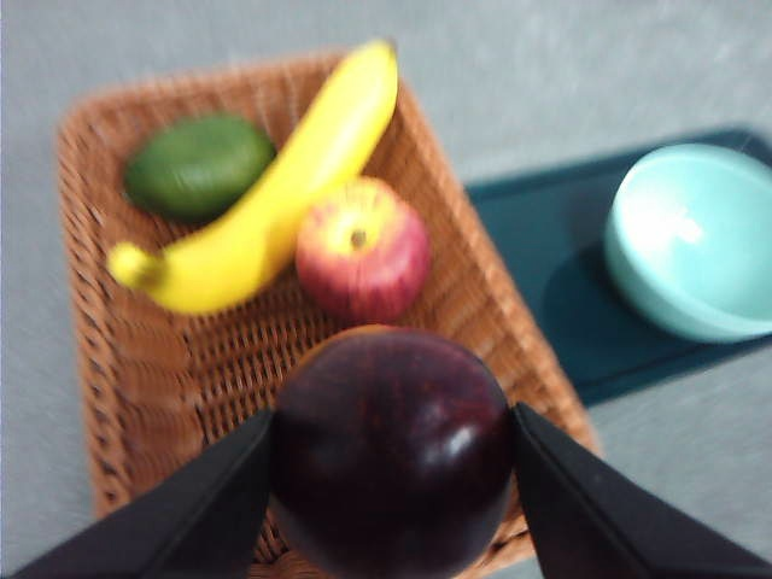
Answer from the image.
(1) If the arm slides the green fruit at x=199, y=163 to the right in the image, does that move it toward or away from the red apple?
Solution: Toward.
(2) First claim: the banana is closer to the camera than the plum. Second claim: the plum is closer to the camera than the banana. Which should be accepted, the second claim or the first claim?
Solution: The second claim.
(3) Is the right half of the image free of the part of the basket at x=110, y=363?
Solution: Yes.
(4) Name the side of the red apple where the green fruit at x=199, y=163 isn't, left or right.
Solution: Right.
